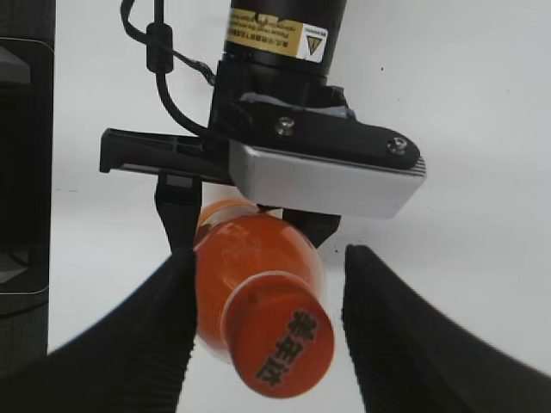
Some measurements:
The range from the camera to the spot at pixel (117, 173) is 13.4 in.
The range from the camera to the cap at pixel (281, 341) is 4.6 in.
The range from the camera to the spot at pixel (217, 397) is 14.2 in.
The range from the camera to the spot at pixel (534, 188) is 15.0 in.
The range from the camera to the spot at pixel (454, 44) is 14.5 in.
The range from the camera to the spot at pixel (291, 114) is 6.2 in.
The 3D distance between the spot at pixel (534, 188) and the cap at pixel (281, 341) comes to 13.9 in.
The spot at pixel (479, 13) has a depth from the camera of 14.5 in.
